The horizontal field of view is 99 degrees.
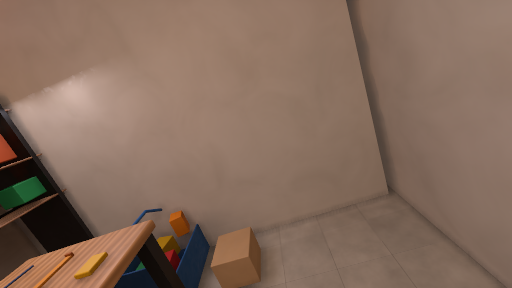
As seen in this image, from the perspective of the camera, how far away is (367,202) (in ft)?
5.618

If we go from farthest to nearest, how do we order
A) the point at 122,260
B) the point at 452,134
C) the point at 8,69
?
the point at 8,69
the point at 452,134
the point at 122,260

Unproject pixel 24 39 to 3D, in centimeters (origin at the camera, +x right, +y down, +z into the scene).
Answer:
(-151.9, -68.6, 143.3)

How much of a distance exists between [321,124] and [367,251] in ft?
2.796

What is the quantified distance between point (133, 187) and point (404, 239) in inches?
76.05

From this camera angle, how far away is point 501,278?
0.948 m

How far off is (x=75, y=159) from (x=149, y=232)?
114.3cm

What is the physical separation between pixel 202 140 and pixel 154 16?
850mm

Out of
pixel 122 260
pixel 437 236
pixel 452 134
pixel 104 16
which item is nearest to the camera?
pixel 122 260

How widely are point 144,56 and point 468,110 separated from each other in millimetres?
1723

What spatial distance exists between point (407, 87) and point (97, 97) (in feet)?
6.365

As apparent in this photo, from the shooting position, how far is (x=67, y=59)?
1465 millimetres

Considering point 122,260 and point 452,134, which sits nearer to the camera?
point 122,260

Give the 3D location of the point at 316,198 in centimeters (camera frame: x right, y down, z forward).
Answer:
(48.2, 43.4, 174.0)

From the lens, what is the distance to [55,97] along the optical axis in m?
1.542

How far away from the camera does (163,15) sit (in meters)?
1.375

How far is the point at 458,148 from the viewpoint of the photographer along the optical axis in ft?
3.061

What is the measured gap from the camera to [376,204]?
1.658m

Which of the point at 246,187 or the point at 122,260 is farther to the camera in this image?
the point at 246,187

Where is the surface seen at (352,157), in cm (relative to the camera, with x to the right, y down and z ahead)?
(72.1, 10.1, 163.2)

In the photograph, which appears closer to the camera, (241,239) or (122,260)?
(122,260)

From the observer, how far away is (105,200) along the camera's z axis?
5.855ft

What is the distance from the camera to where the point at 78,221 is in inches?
69.34
